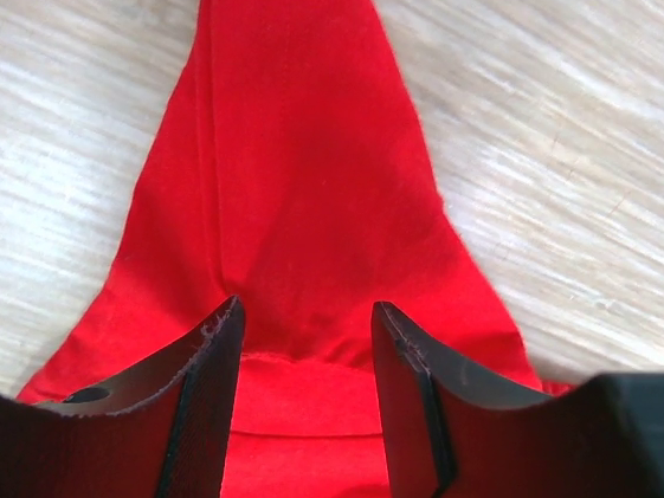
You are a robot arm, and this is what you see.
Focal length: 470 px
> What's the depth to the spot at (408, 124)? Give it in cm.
14.6 cm from the camera.
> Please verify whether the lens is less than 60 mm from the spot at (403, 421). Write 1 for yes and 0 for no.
0
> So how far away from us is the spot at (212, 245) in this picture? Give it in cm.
About 15.3 cm.
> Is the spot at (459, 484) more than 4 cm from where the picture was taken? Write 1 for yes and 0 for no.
1
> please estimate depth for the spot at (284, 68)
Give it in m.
Roughly 0.136 m.
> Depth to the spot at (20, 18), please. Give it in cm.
Depth: 12.5 cm.
